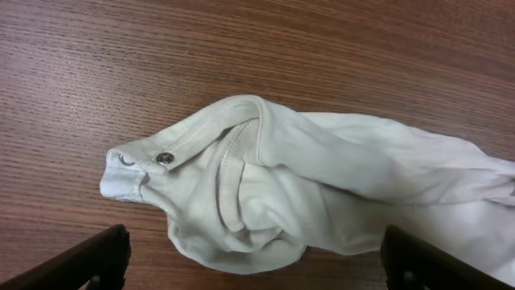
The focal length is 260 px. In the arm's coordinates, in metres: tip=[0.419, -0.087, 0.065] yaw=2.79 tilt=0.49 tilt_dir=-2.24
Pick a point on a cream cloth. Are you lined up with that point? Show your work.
Cream cloth: pixel (251, 190)
Where the gripper would land: (238, 201)
Error right in the image ≈ 0.008 m
Error up in the image ≈ 0.007 m
Image right, in the arm's axes = (cos(yaw), sin(yaw)) = (cos(2.79), sin(2.79)) = (-0.939, 0.344)
Image up, in the arm's axes = (-sin(yaw), cos(yaw)) = (-0.344, -0.939)
Move = error right * image right + error up * image up = 0.008 * (-0.939, 0.344) + 0.007 * (-0.344, -0.939) = (-0.010, -0.004) m
New position = tip + move = (0.419, -0.087) + (-0.010, -0.004) = (0.409, -0.091) m
Length of the move = sqrt((-0.010)^2 + (-0.004)^2) = 0.011 m
Lined up (within 0.02 m)? 0.011 < 0.02, so yes
